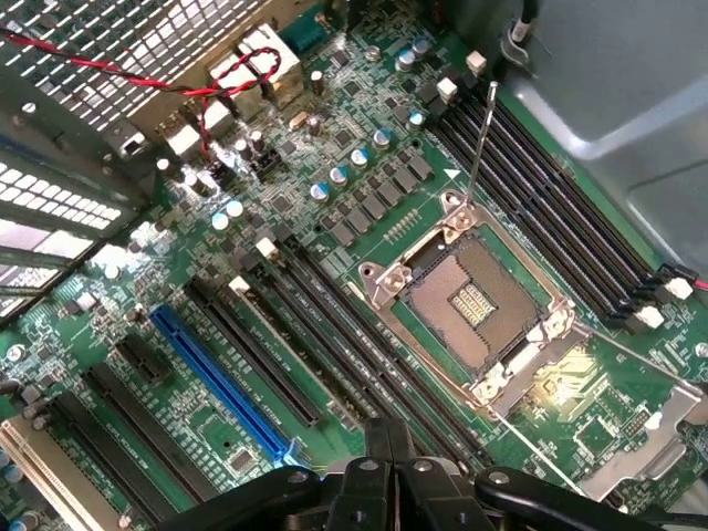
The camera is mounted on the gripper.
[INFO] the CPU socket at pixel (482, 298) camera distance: 8.7 in
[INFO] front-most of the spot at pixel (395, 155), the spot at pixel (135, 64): the spot at pixel (135, 64)
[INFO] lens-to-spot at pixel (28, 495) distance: 7.9 in
